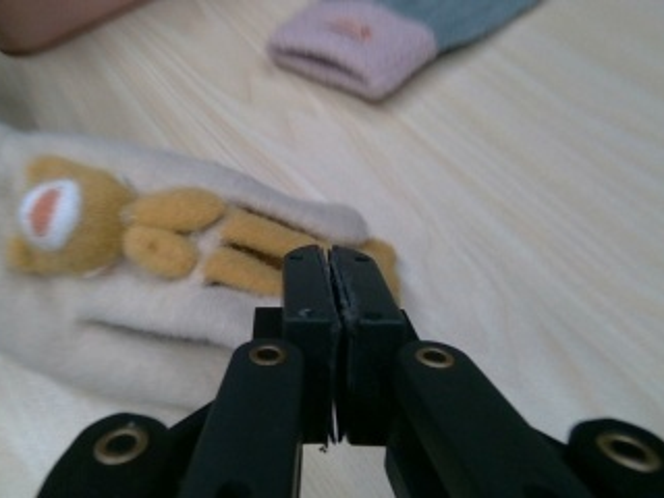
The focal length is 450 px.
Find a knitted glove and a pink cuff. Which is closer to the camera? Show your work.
Knitted glove: pixel (42, 223), depth: about 14.3 cm
Pink cuff: pixel (349, 44), depth: about 22.8 cm
Comparison: 14.3 < 22.8
Closer to the camera: knitted glove
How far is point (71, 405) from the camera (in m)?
0.17
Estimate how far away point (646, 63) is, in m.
0.23
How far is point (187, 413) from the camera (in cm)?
16.0
